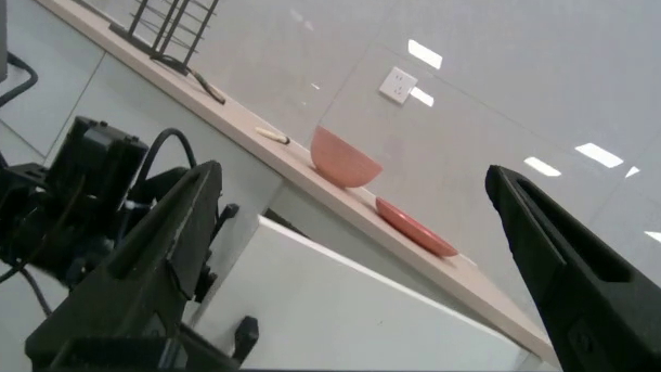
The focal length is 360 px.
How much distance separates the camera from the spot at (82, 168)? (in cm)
Around 26.4 cm.

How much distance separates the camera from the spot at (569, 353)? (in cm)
The camera is 8.5 cm from the spot at (569, 353).

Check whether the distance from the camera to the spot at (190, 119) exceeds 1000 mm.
Nope

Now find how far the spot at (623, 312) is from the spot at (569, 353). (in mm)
I get 22 mm.

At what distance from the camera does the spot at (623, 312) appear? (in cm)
The depth is 6.9 cm.

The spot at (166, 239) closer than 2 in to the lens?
Nope

